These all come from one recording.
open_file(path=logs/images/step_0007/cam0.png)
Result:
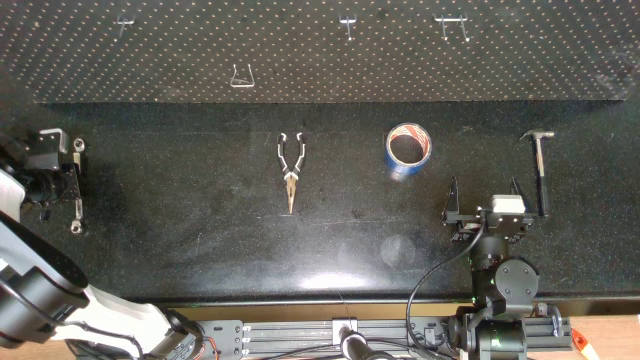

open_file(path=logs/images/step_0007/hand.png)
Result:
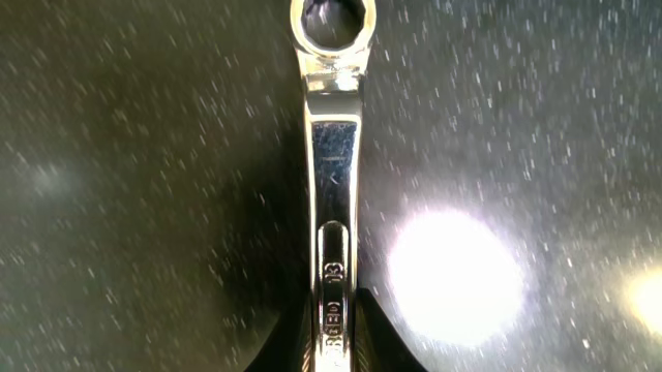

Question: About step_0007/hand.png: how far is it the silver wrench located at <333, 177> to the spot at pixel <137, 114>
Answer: 5.8 cm

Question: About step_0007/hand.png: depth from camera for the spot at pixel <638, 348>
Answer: 10.5 cm

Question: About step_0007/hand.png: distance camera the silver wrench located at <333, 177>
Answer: 8.3 cm

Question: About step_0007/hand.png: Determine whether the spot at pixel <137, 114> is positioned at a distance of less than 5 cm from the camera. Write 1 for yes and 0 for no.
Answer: 0

